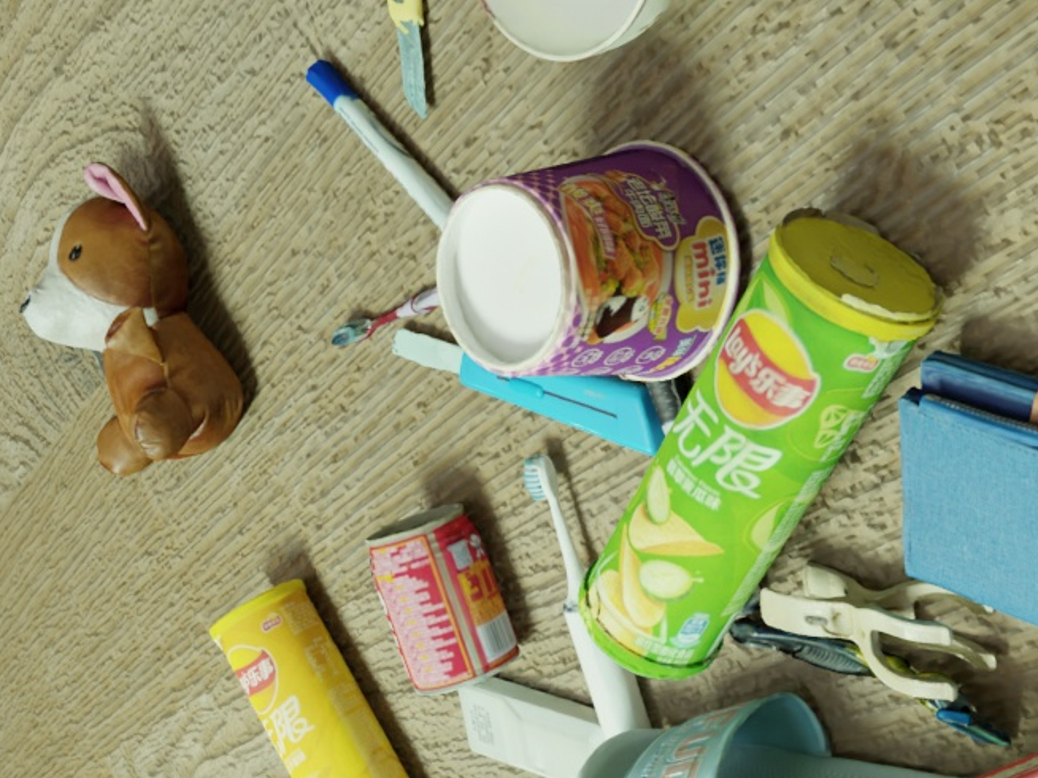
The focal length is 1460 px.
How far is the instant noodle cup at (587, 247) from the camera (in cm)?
64.2
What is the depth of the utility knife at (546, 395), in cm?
77.1
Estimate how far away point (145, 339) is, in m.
0.910
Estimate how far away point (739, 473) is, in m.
0.583
